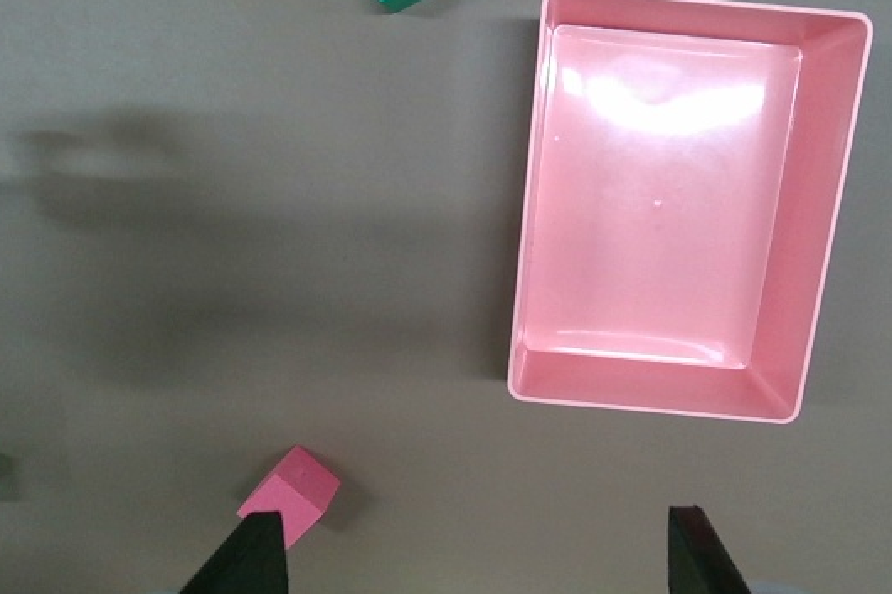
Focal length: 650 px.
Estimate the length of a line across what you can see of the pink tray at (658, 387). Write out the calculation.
True size ~ 32.4 cm
Edge pixels: (669, 413), (708, 1)
Size in pixels = sqrt((708 - 669)**2 + (413 - 1)**2) = 414 px
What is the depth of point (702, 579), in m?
0.120
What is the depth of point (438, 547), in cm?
68.0
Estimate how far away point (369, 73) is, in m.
0.576
